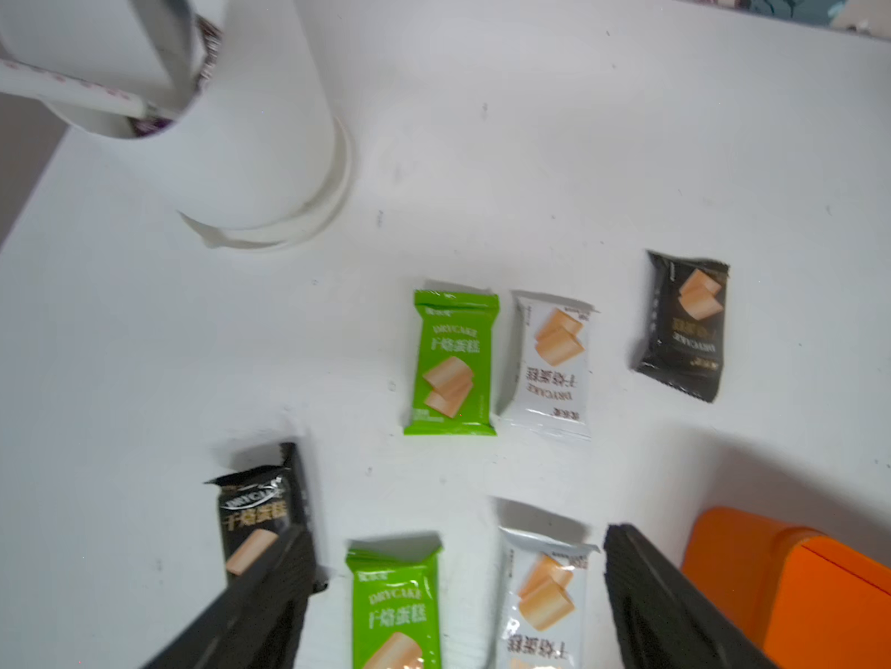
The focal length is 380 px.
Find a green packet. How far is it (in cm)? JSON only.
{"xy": [450, 407], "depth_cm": 21.6}
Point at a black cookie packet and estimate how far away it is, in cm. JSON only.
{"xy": [680, 360], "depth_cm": 23.1}
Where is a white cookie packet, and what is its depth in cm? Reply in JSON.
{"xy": [546, 407], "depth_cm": 21.9}
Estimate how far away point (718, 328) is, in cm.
23.6
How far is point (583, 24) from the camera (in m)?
0.319
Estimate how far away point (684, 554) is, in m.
0.213
